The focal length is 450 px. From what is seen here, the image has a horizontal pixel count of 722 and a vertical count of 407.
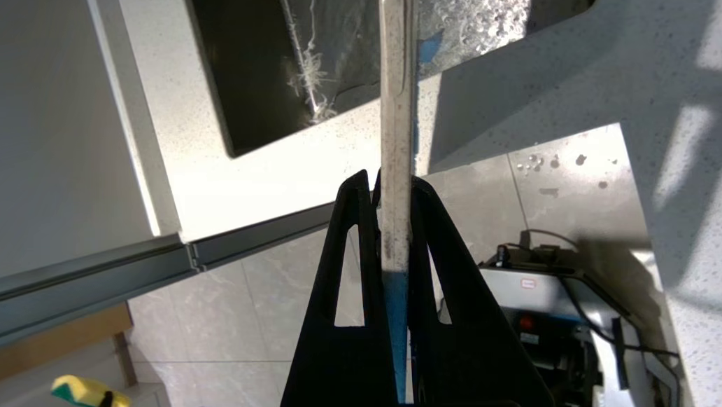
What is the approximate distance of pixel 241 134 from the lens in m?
0.71

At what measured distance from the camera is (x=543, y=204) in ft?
4.09

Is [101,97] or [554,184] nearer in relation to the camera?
[101,97]

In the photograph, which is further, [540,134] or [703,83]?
[540,134]

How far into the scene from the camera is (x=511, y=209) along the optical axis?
4.245 ft

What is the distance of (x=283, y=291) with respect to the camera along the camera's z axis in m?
1.80

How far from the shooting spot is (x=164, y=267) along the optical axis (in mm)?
765

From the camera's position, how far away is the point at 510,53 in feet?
1.47

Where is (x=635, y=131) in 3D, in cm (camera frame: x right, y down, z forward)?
(24.1, -6.4, 39.9)

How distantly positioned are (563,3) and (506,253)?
78.7 cm

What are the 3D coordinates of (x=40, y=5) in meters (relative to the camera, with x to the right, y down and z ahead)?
(-0.501, -0.307, 0.660)

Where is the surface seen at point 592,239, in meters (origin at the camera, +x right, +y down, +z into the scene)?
(0.603, 0.095, 1.185)

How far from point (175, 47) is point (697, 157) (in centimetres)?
69.2

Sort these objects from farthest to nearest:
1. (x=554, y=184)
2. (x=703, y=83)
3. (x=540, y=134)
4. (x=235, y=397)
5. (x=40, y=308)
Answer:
(x=235, y=397) > (x=554, y=184) > (x=40, y=308) > (x=540, y=134) > (x=703, y=83)

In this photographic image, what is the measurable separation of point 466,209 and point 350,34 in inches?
29.30

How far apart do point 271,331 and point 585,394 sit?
3.940 ft

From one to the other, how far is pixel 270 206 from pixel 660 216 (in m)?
0.45

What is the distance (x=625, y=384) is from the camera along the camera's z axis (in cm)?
96.0

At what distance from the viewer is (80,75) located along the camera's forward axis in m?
0.69

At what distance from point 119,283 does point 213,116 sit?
1.012 ft

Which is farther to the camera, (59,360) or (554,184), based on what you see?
(59,360)

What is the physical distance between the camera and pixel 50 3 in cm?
67.1

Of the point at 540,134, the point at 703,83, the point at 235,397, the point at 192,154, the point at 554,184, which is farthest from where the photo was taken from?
the point at 235,397
